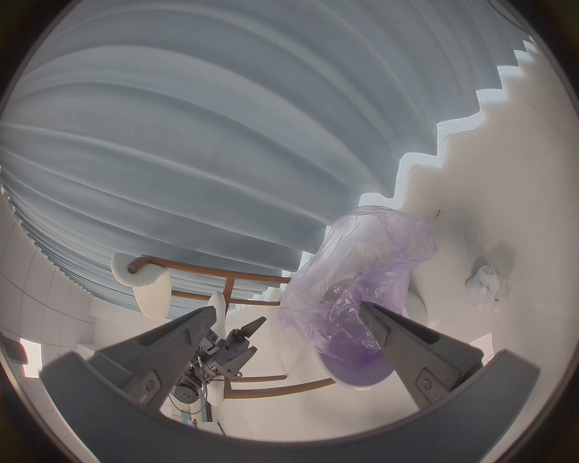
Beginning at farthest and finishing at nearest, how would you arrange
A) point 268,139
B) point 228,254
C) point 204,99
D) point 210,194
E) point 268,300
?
point 268,300
point 228,254
point 210,194
point 268,139
point 204,99

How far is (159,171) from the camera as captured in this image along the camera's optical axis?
1.240ft

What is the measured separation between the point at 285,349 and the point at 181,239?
74.1cm

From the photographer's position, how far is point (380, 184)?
1.406 feet

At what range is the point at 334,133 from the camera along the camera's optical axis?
32.1cm

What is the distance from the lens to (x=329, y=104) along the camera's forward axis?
28.3 centimetres

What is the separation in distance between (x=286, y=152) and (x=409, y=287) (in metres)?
0.525

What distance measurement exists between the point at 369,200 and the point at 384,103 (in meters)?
0.352

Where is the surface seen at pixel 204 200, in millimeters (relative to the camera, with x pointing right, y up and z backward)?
(-269, 102, -459)

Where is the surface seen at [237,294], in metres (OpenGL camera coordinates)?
(-0.368, -0.447, -1.041)

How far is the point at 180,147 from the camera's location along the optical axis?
0.294 metres

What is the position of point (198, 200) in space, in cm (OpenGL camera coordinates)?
(-28.6, 10.2, -45.1)

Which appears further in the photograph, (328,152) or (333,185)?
(333,185)

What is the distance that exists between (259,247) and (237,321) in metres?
1.201

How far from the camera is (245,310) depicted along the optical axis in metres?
1.322

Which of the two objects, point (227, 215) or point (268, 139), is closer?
point (268, 139)

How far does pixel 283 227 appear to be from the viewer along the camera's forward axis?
593 mm

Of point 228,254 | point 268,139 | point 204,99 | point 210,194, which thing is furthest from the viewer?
point 228,254

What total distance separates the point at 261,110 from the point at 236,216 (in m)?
0.335

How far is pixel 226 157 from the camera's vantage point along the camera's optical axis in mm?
348

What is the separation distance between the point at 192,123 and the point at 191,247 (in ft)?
1.532

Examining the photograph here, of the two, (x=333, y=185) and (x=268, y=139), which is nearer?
(x=268, y=139)

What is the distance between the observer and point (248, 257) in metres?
0.678
